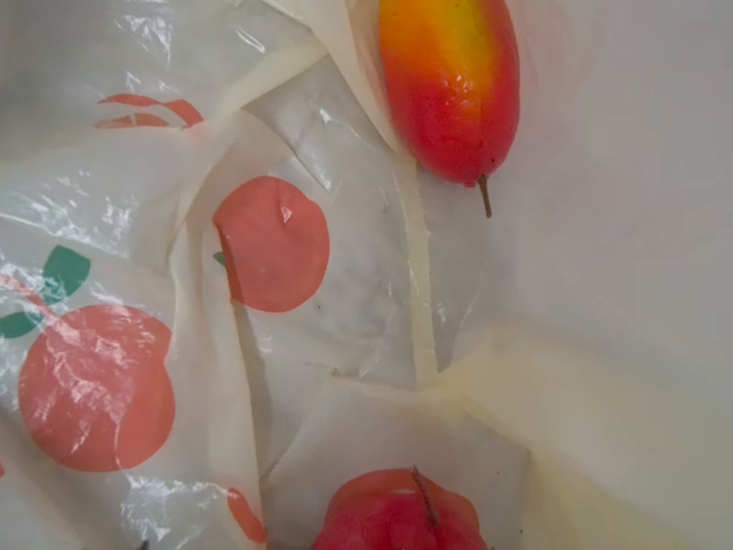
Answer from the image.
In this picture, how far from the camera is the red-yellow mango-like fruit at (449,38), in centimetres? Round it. 18 cm
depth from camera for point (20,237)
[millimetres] 159 mm
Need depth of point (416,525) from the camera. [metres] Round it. 0.18 m
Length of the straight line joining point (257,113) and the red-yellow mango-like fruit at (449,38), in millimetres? 68 mm
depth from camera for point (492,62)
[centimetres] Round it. 19 cm
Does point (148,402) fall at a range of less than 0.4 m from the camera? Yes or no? Yes
